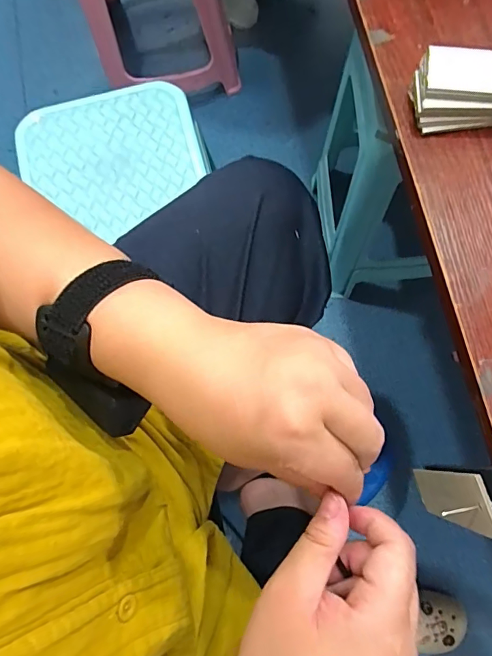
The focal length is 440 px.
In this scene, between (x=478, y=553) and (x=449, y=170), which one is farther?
(x=478, y=553)

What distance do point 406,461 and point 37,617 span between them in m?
0.861

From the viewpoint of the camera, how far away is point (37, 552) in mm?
182

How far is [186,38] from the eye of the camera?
51.42 inches

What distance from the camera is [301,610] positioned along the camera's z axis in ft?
0.615

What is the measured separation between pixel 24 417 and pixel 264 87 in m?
1.252

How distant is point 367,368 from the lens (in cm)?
99.7

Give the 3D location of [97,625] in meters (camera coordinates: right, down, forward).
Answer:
(-0.070, 0.142, 0.208)

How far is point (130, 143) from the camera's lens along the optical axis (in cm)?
64.3

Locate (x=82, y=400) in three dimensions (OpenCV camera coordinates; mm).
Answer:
(-98, 46, 278)

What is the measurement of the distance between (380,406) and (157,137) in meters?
0.694

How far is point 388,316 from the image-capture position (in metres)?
0.996

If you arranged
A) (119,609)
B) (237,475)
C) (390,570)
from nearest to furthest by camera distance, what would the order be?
1. (390,570)
2. (119,609)
3. (237,475)

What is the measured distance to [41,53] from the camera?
59.46 inches

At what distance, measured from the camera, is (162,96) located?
0.653m

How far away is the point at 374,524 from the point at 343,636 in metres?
0.053

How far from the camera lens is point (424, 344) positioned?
95.8cm

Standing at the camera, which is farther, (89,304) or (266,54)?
(266,54)

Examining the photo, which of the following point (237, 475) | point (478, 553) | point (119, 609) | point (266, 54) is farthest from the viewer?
point (266, 54)

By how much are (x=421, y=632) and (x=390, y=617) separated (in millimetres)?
786

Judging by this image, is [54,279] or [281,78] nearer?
[54,279]

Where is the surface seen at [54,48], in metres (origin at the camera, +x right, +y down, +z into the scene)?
(-0.582, -0.861, 1.490)

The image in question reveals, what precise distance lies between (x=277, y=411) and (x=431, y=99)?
21.2cm
